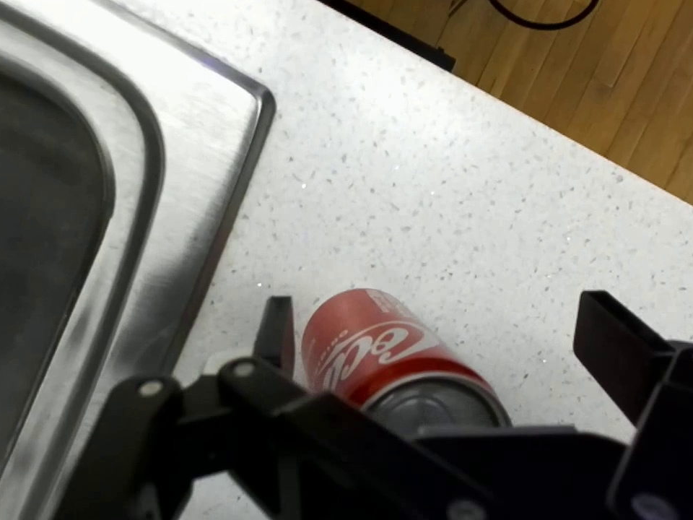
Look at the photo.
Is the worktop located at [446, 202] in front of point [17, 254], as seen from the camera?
Yes.
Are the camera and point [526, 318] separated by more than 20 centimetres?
Yes.
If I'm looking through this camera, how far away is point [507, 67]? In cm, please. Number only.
109.4
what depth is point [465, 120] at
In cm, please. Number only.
24.5
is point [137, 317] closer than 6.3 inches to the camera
No.
